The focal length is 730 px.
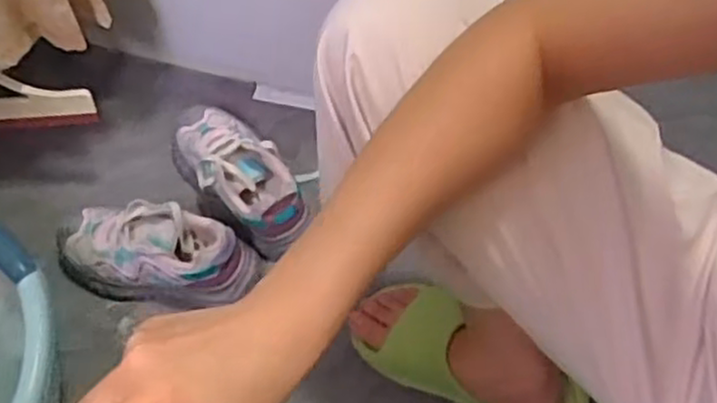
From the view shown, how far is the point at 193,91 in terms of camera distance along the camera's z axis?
97.6 cm

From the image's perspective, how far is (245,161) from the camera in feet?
2.832

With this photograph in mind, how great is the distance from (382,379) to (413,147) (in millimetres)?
436

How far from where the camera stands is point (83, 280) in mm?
844

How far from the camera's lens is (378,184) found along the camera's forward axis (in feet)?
1.321

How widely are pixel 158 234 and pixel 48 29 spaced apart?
0.817 ft

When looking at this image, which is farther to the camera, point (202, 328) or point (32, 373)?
point (32, 373)

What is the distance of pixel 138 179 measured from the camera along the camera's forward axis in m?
0.929

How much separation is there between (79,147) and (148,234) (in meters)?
0.232

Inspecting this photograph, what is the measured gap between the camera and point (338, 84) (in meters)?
0.489

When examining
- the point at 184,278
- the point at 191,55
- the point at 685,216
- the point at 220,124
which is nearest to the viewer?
the point at 685,216

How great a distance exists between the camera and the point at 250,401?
14.10 inches

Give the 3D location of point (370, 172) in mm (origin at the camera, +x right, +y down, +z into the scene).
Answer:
(7, -16, 408)

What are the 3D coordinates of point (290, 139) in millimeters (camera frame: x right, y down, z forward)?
(-90, -83, 969)

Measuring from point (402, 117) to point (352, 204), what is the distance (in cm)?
6.2

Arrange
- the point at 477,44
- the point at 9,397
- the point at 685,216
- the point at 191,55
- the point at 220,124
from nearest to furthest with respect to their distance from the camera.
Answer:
1. the point at 477,44
2. the point at 685,216
3. the point at 9,397
4. the point at 220,124
5. the point at 191,55

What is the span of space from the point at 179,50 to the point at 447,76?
661mm

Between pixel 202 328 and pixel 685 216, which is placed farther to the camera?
pixel 685 216

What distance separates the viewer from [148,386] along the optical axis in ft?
1.104

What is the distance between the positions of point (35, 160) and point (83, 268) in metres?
0.212

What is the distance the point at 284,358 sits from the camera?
1.212ft

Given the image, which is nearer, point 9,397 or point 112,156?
point 9,397

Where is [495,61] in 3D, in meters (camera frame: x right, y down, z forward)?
(0.076, -0.078, 0.404)
